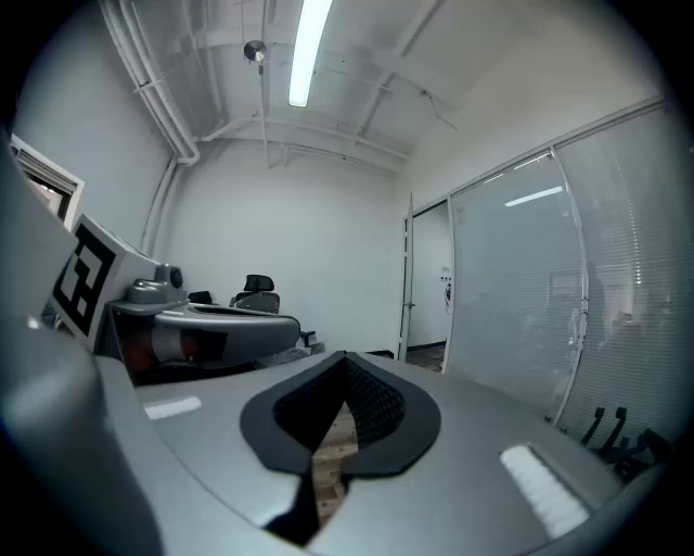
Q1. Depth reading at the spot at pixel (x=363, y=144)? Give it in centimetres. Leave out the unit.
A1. 223

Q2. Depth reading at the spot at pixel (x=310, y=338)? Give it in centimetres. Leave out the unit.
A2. 216

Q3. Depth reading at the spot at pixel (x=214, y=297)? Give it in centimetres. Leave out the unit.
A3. 180

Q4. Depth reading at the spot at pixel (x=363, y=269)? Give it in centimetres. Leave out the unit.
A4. 246

